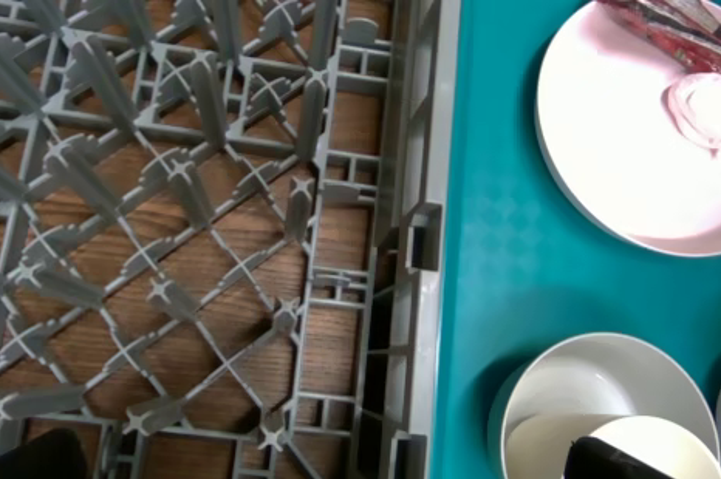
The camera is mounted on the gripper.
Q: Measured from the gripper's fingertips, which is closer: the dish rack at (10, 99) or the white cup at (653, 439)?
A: the white cup
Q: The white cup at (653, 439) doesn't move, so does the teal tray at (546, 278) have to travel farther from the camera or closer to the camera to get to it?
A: closer
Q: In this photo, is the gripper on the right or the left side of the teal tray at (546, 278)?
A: left
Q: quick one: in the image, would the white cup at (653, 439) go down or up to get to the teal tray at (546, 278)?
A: up
